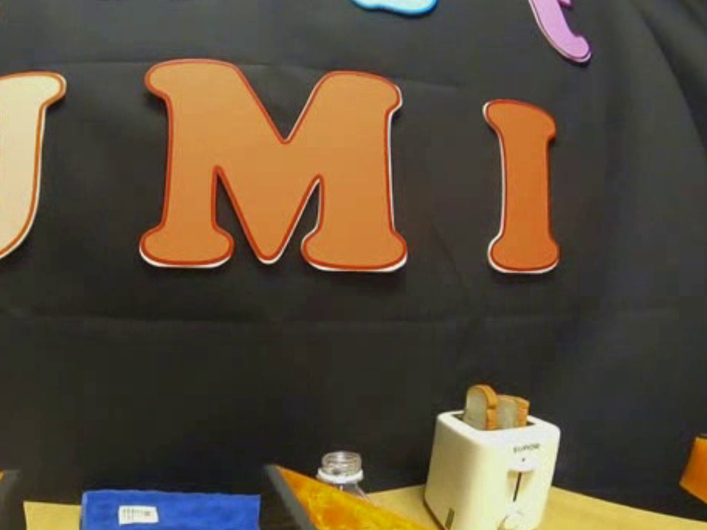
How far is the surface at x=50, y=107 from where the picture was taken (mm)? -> 556
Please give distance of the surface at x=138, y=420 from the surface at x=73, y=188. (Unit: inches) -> 14.6
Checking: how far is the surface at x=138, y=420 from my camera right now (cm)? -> 58.7
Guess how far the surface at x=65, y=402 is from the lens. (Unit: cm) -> 55.1
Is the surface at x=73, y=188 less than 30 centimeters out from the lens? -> no
